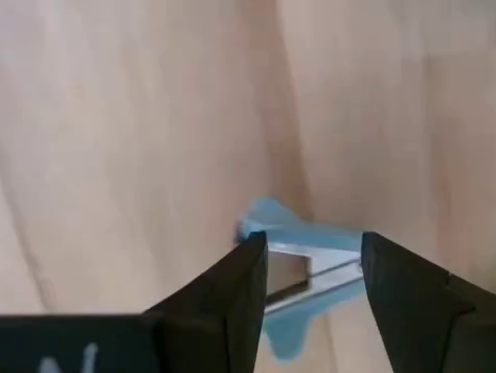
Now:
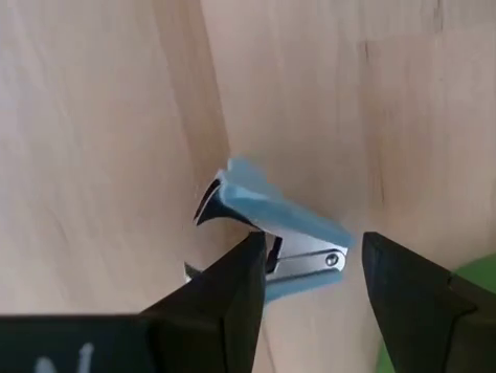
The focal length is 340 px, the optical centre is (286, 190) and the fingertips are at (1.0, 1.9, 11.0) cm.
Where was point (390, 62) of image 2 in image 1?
[452, 75]
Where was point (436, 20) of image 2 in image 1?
out of view
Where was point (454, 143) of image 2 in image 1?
out of view
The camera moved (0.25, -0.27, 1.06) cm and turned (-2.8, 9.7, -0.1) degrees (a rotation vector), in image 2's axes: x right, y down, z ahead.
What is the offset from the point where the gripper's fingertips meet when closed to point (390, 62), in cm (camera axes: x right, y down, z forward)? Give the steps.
In image 1: (452, 75)
Lens distortion: small
With the camera's turn undone = (452, 75) rotated by (2.8, -9.7, 0.1) degrees = (388, 64)
Shift in x = 388 - 390 = -2 px, too small to triangulate
Depth: about 11.0 cm
Right of the camera = (x - centre x) * depth / focal length = (390 - 286) * 11.0 / 340 = 3.4 cm
Down from the camera = (y - centre y) * depth / focal length = (62 - 190) * 11.0 / 340 = -4.1 cm
Offset = (right, down, depth) - fingertips = (3.4, -4.1, 11.0) - (1.0, 1.9, 11.0) = (2.4, -6.0, 0.0) cm
Between the fingers? no
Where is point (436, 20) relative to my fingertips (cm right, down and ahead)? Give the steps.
In image 1: out of view, so can't triangulate
Depth: about 10.7 cm
Right of the camera = (x - centre x) * depth / focal length = (436 - 286) * 10.7 / 340 = 4.7 cm
Down from the camera = (y - centre y) * depth / focal length = (20 - 190) * 10.7 / 340 = -5.3 cm
Offset = (right, down, depth) - fingertips = (4.7, -5.3, 10.7) - (1.0, 1.9, 11.0) = (3.7, -7.2, -0.3) cm
Between the fingers? no
